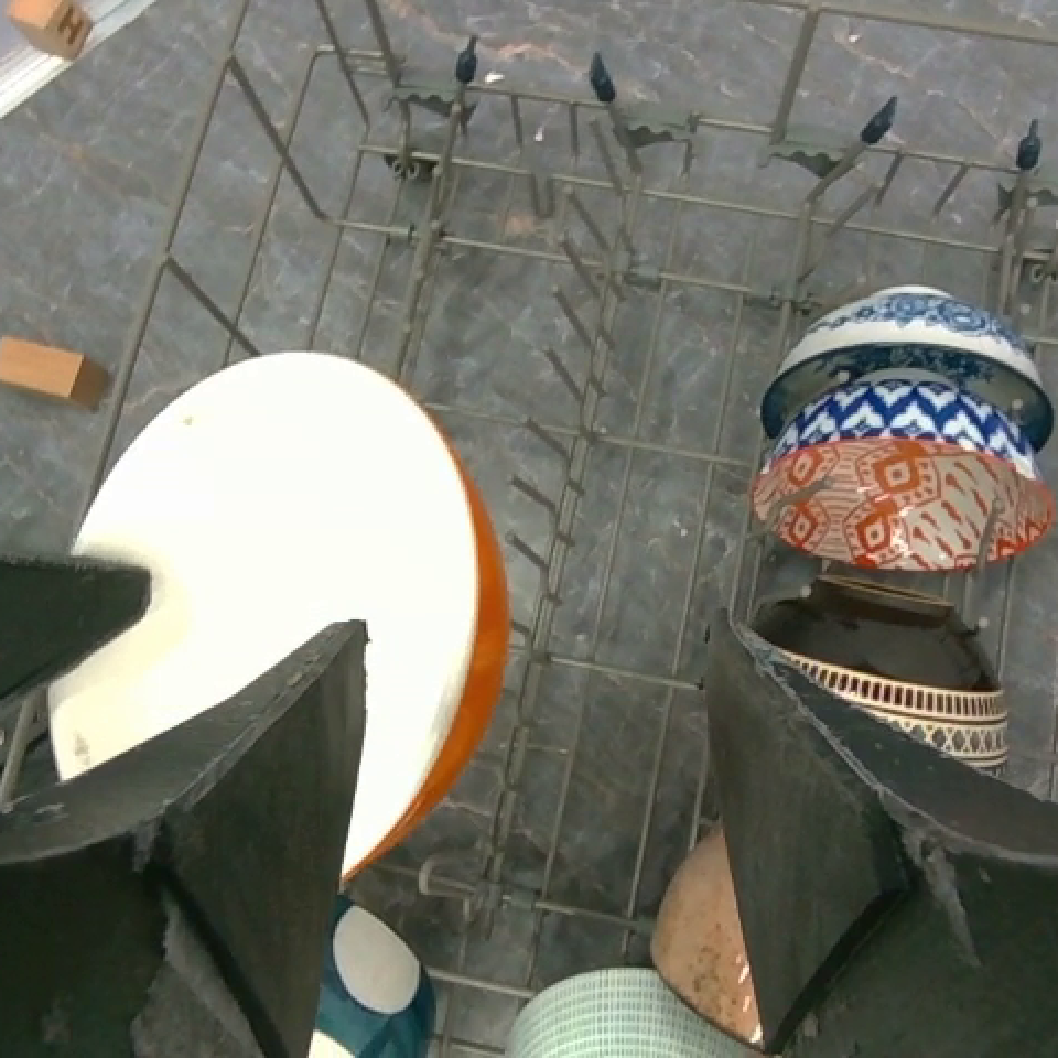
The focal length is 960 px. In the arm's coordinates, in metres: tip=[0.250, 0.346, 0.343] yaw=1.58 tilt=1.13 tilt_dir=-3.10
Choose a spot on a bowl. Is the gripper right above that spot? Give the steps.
Bowl: at (292, 505)
Going straight down, the gripper lands at: (588, 724)
Gap right in the picture ≈ -0.065 m
Gap up in the picture ≈ 0.042 m
Picture right, in the arm's axes = (cos(yaw), sin(yaw)) = (cos(1.58), sin(1.58)) = (-0.009, 1.000)
Picture up, in the arm's axes = (-sin(yaw), cos(yaw)) = (-1.000, -0.009)
Move = gap right × picture right + gap up × picture up = -0.065 × (-0.009, 1.000) + 0.042 × (-1.000, -0.009) = (-0.041, -0.065) m
New position = tip + move = (0.250, 0.346) + (-0.041, -0.065) = (0.209, 0.281) m
Distance to move = √((-0.041)² + (-0.065)²) = 0.077 m
Lined up (within 0.02 m)? 0.077 ≥ 0.02, so no
